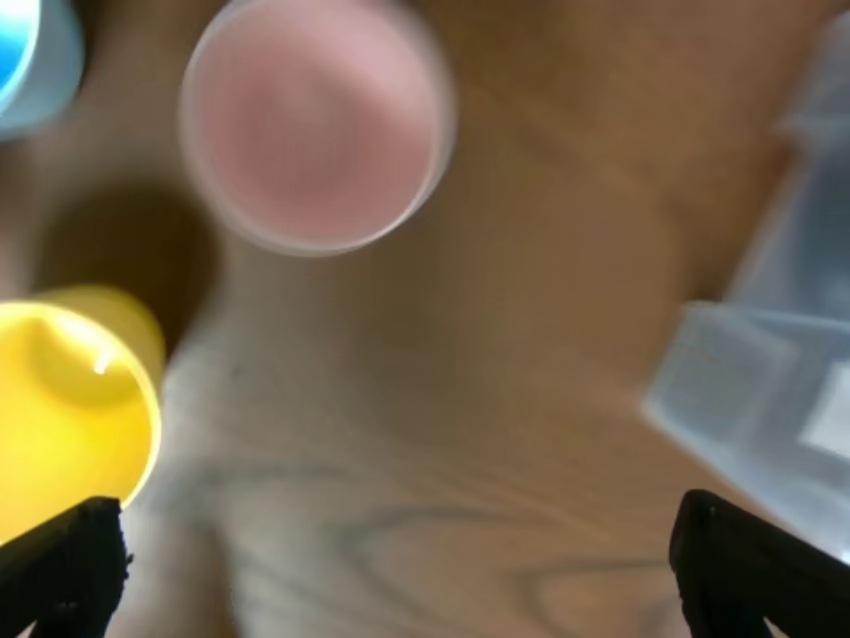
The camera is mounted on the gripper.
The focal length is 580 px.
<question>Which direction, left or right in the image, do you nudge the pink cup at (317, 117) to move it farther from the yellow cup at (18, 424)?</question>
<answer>Right</answer>
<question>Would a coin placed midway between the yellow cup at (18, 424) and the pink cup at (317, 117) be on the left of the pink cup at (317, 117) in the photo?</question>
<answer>Yes</answer>
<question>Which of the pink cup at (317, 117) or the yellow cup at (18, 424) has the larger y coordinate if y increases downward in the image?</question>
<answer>The yellow cup</answer>
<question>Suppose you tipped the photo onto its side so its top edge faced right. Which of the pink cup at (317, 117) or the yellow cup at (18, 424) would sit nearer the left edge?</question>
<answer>The yellow cup</answer>
